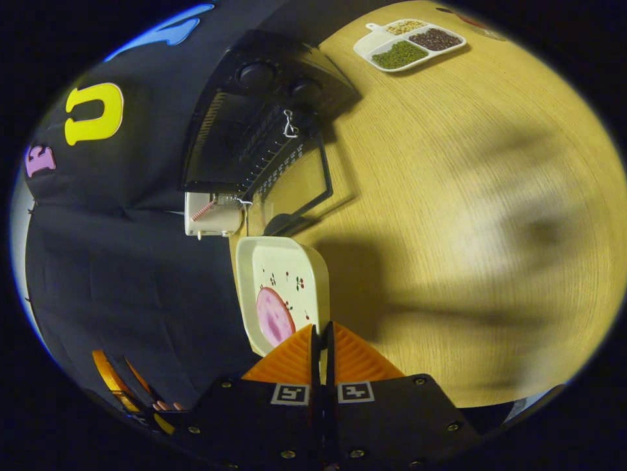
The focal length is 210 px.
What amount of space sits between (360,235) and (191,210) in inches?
17.61

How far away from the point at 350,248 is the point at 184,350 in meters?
1.143

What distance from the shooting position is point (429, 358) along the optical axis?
6.25 inches

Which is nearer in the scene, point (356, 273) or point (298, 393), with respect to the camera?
point (298, 393)

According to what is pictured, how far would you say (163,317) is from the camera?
2.635 feet

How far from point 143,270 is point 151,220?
1.003 ft

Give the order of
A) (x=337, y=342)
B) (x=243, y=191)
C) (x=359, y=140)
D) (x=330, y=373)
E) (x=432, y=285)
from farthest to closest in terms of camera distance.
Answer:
1. (x=243, y=191)
2. (x=359, y=140)
3. (x=432, y=285)
4. (x=337, y=342)
5. (x=330, y=373)

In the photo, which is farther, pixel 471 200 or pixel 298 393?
pixel 471 200

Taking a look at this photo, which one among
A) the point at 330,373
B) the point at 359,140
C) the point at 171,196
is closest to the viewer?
the point at 330,373

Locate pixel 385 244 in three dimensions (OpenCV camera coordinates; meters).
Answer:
(0.076, 0.010, 0.213)

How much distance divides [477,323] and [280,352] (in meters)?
0.165

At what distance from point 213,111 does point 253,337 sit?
13.07 inches

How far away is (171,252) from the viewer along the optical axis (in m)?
0.926

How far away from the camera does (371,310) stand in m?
0.226

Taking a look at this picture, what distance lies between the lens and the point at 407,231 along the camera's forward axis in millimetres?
192

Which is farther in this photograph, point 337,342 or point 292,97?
point 292,97

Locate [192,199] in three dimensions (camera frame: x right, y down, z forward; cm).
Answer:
(-32.0, -10.8, 48.1)

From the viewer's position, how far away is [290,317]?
0.176m

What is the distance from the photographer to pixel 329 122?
271 mm

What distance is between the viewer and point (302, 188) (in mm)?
322

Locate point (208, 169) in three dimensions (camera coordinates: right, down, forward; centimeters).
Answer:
(-20.4, -14.5, 35.3)

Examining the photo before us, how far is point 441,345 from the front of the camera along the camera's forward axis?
0.496ft

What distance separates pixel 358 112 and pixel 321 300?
25.8 centimetres
